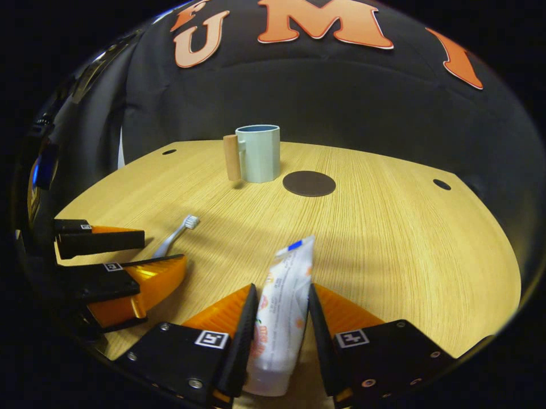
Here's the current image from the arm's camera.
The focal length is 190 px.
> Find the distance between the coaster at pixel (309, 183) and the camera. Answer in cm. Leave out the unit.
32
> How far is it from the toothpaste at pixel (282, 318) over to the cup at pixel (257, 152) (cm)? Leave out the unit.
26
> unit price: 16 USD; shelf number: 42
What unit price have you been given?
16 USD
> Which sits in front relative to the camera, pixel (351, 304) or the toothbrush at pixel (191, 222)?
pixel (351, 304)
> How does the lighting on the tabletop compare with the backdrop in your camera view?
The tabletop is brightly lit, while the backdrop behind it is dark.
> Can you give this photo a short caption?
Gripping a tube above a wooden table
> Compared with the cup at pixel (257, 152), is the toothpaste at pixel (282, 318) closer to the camera?
yep
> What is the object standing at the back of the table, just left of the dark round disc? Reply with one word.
Mug
